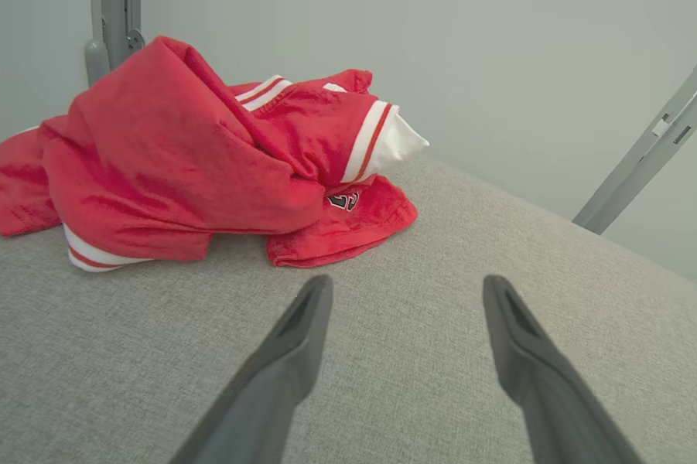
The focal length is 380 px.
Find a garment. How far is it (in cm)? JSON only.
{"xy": [195, 170], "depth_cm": 18.5}
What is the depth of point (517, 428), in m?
0.227
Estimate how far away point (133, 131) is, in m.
0.185
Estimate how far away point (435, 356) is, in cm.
24.1
